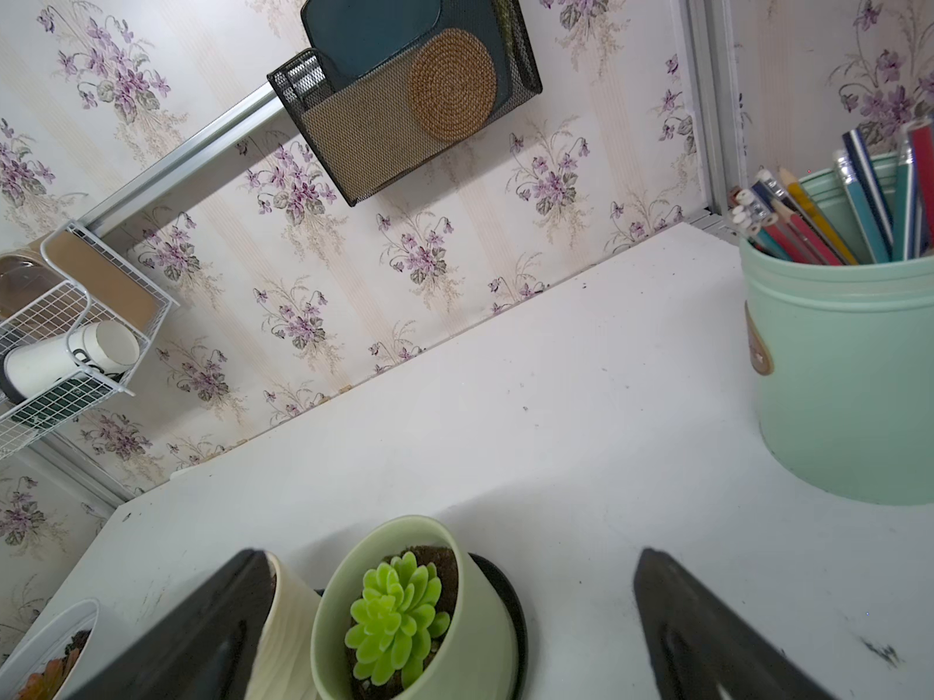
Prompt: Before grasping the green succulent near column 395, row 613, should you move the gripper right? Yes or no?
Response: no

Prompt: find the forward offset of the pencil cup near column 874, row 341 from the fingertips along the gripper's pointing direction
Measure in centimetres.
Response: I'd say 10.4 cm.

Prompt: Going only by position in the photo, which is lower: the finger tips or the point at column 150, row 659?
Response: In the photo, the point at column 150, row 659 appears lower than the finger tips.

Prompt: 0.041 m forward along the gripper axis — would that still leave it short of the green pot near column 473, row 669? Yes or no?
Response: yes

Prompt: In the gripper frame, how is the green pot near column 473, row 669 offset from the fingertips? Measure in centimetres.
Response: Measured from the fingertips in the gripper's frame, the green pot near column 473, row 669 lies 1.4 cm to the right, 14.7 cm down and 5.3 cm forward.

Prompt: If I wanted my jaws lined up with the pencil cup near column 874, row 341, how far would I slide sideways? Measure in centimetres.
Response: 19.9 cm to the right or so.

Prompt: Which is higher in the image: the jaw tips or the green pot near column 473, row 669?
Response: In the image, the jaw tips appear higher than the green pot near column 473, row 669.

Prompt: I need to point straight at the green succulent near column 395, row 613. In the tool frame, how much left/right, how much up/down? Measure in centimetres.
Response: Shift 2.8 cm to the left and 13.5 cm down.

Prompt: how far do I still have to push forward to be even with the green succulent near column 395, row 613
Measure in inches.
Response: The green succulent near column 395, row 613 is 2.8 in ahead.

